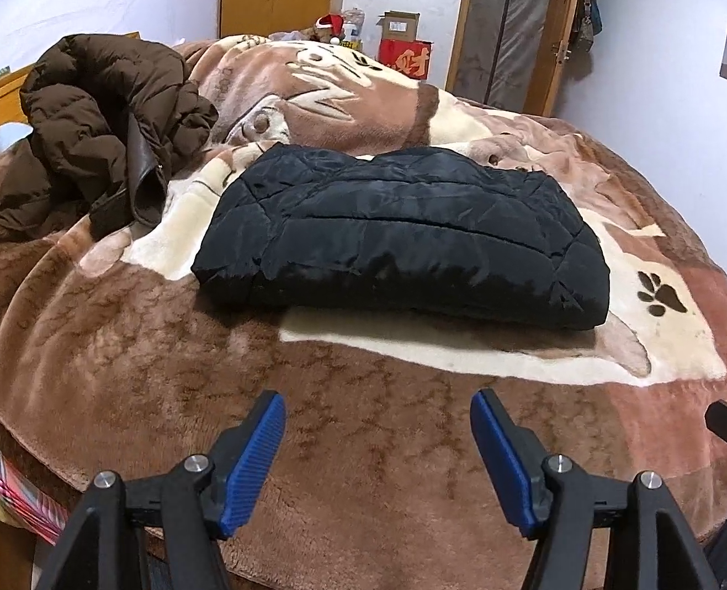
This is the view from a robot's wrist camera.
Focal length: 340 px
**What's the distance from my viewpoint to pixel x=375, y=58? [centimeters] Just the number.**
225.0

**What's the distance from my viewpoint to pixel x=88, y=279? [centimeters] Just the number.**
37.2

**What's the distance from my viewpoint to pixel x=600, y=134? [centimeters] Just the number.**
171.8

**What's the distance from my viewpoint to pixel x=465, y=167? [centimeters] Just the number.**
41.0

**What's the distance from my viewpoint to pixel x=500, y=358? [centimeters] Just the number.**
34.8

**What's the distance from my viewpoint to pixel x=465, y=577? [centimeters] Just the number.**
17.4

